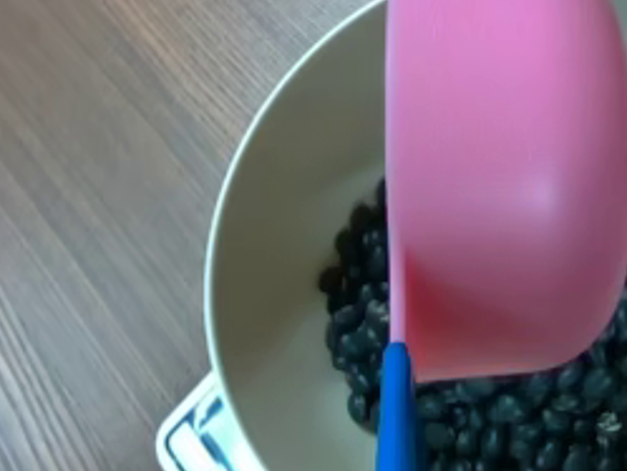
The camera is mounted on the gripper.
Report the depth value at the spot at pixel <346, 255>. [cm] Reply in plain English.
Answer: The camera is separated from the spot at pixel <346, 255> by 26.6 cm.
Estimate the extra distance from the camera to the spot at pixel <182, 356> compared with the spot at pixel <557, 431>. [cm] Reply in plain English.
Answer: Behind the spot at pixel <557, 431>, at a greater camera distance, sits the spot at pixel <182, 356>, by 11.8 cm.
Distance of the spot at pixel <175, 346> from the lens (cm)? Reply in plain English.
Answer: The spot at pixel <175, 346> lies at roughly 34.8 cm from the camera.
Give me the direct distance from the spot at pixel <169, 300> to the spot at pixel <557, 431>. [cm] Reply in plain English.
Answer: The spot at pixel <557, 431> lies at a distance from the spot at pixel <169, 300> of about 18.4 cm.
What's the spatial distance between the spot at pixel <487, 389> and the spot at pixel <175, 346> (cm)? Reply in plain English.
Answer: Measured in 3D, the distance from the spot at pixel <487, 389> to the spot at pixel <175, 346> is 15.7 cm.
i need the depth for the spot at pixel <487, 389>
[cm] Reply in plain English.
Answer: From the viewpoint of this photo, the spot at pixel <487, 389> is 23.3 cm away.
